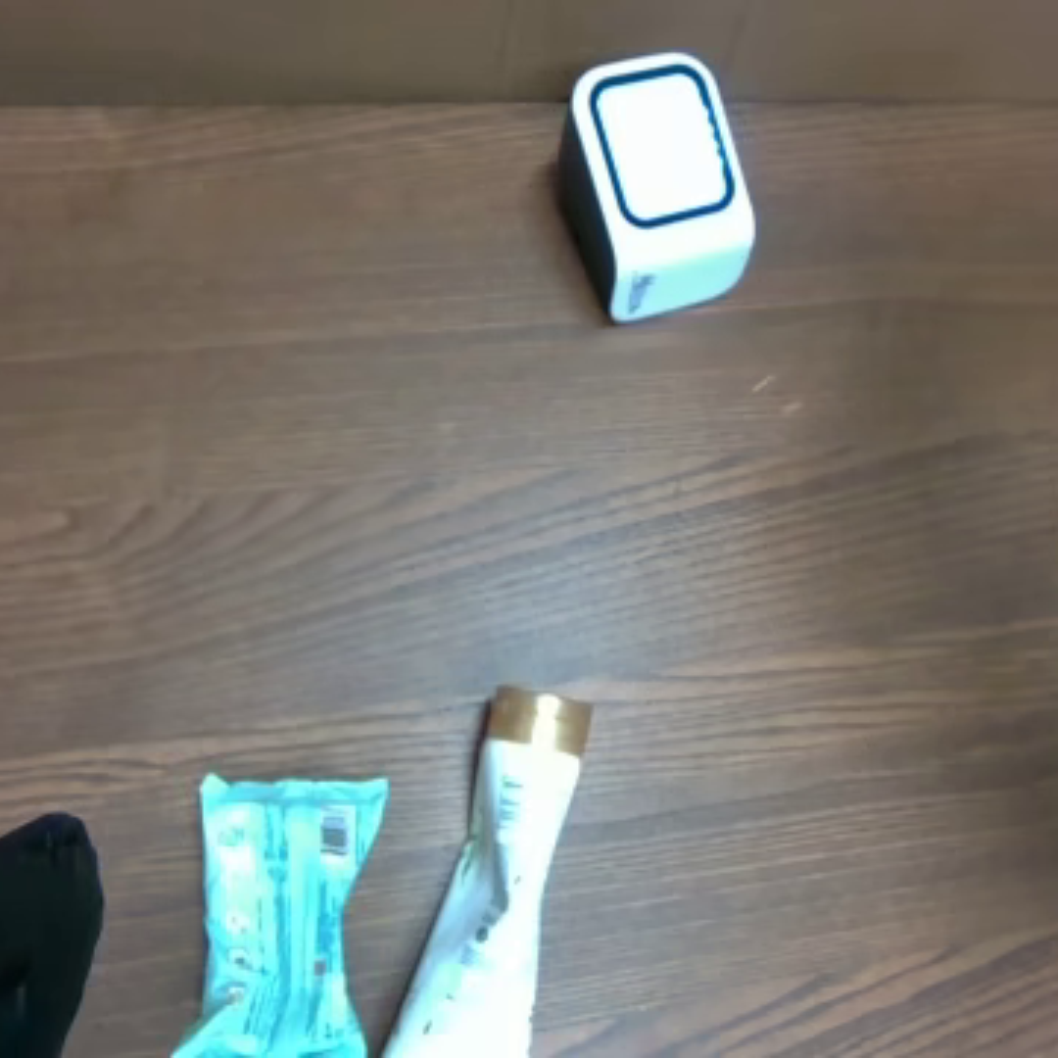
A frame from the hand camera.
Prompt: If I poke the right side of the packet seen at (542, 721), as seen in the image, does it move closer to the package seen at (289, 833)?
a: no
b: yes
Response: b: yes

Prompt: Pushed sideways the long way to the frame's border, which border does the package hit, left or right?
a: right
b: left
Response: a: right

